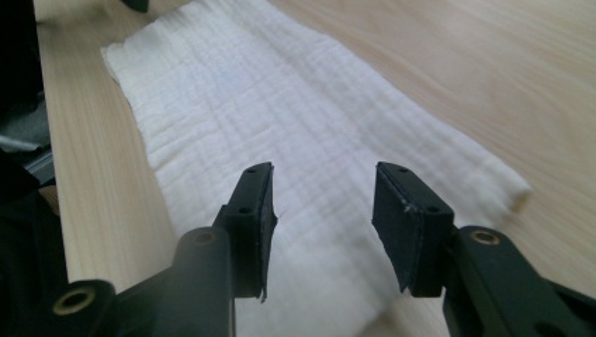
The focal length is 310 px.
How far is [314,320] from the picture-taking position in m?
0.126

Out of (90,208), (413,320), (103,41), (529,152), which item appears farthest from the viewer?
(103,41)

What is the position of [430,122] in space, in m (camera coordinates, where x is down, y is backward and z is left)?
(-0.025, -0.164, -0.072)

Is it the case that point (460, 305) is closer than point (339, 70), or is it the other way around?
point (460, 305)

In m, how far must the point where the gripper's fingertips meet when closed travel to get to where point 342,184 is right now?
0.045

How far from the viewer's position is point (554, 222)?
126 millimetres

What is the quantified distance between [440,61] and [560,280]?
130 mm

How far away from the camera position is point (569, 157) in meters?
0.139

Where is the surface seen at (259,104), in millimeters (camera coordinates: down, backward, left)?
(-42, -197, 24)

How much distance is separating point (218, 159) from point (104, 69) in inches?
6.41

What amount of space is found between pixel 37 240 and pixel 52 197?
0.073m

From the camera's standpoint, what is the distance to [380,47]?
0.203 m

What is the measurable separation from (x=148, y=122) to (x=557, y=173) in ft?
0.771

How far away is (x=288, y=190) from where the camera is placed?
160 mm

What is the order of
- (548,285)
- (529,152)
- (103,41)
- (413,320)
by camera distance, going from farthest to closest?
1. (103,41)
2. (529,152)
3. (413,320)
4. (548,285)

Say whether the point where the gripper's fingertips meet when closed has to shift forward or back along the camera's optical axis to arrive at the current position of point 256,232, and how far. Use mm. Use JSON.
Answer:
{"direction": "back", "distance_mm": 38}

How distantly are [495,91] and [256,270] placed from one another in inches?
6.43

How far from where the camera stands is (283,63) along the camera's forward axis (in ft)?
0.692

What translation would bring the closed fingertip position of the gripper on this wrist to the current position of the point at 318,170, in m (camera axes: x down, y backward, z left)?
(-0.008, -0.050, -0.002)

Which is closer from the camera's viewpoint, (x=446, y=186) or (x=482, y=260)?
(x=482, y=260)

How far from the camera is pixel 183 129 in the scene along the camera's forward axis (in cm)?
19.9

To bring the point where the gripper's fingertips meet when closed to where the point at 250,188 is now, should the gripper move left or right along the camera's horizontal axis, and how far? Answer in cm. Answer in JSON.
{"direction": "left", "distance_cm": 2.2}

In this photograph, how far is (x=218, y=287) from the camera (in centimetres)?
5.6

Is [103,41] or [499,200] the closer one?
[499,200]

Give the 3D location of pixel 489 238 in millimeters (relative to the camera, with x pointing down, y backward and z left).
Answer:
(16, -69, -44)

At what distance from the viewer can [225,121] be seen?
7.69 inches
